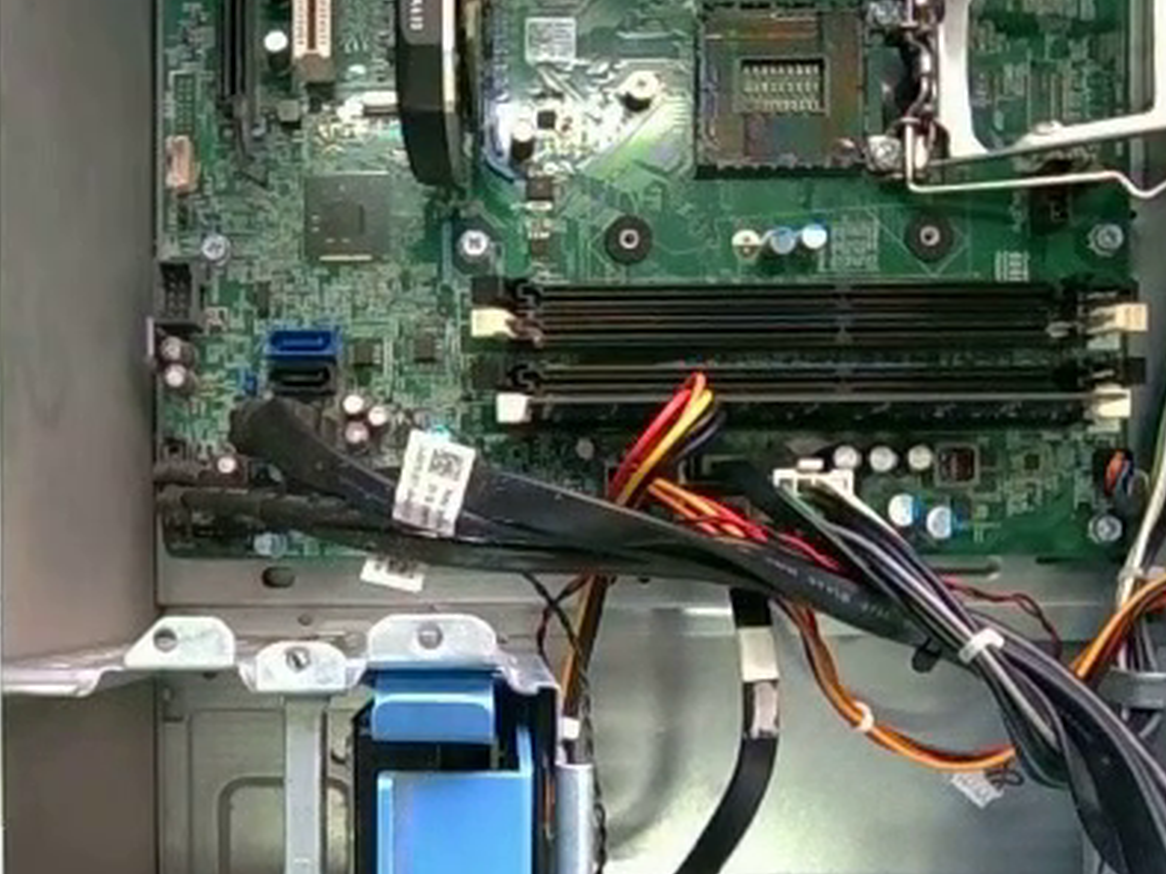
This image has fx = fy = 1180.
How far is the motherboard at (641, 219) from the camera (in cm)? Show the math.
Physical size ≈ 24.3 cm
Edge pixels: (160, 219), (1129, 219)
Apparent size = 1129 - 160 = 969 px
Distance from the camera = focal length * physical size / apparent size = 1180 * 24.3 / 969 = 29.6 cm
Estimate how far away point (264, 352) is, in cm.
29.8
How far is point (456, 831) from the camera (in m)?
0.16
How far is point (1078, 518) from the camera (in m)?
0.29
